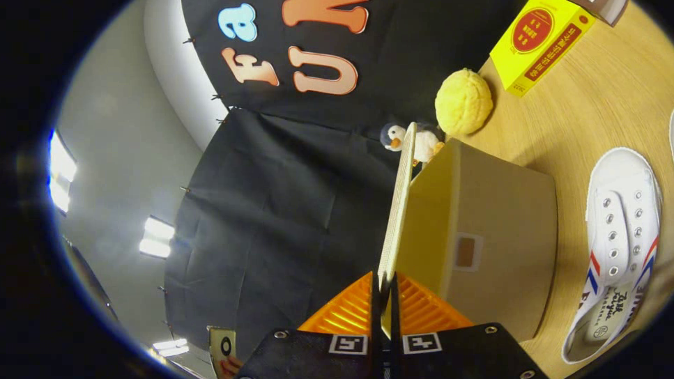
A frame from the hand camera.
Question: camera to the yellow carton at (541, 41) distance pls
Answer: approx. 6.7 in

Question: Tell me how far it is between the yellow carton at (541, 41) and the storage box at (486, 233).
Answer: approx. 14.6 in

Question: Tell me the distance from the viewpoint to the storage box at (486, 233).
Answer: approx. 6.4 in

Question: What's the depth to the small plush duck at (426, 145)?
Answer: approx. 26.0 in

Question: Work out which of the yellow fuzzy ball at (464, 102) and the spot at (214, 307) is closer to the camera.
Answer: the yellow fuzzy ball at (464, 102)

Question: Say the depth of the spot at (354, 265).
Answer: approx. 41.8 in

